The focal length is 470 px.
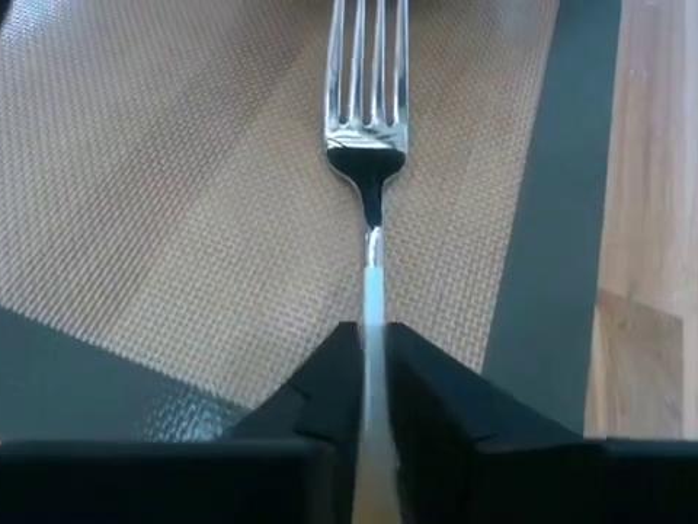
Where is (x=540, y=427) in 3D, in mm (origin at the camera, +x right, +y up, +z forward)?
(25, -22, 62)

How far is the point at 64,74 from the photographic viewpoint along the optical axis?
11.9 cm

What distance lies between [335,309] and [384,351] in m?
0.01

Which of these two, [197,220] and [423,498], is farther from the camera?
[197,220]

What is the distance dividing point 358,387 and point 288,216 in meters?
0.04

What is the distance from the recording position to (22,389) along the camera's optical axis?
8.5 cm

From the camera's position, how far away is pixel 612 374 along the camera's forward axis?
98mm

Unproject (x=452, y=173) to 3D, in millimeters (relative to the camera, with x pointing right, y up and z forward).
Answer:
(25, 21, 116)

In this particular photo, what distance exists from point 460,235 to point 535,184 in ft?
0.08

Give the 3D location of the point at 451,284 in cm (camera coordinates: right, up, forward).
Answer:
(2.2, -0.5, 10.3)

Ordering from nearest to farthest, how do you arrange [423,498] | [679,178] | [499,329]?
1. [423,498]
2. [499,329]
3. [679,178]

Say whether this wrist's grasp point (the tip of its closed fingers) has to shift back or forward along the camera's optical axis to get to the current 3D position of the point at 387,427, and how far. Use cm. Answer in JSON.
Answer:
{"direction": "back", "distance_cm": 2.3}

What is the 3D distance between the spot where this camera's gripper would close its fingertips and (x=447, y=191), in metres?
0.04

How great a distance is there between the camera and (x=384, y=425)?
0.09m

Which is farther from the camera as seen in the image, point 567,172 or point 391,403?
point 567,172

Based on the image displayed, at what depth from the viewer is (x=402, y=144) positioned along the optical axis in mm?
110

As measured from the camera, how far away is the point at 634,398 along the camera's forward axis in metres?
0.10

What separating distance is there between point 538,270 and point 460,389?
0.05 m

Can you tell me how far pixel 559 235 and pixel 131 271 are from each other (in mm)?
96

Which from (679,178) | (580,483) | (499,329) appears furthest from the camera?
(679,178)

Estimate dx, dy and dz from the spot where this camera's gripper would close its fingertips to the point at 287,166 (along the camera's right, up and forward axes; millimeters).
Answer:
(-20, 42, 1)

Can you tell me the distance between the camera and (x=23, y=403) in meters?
0.08

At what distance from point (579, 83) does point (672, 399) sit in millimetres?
86

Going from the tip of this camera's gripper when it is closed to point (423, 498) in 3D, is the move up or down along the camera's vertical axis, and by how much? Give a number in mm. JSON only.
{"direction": "down", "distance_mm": 19}

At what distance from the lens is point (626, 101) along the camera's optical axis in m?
0.13

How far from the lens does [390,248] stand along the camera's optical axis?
0.345ft

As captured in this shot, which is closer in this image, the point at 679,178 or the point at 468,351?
the point at 468,351
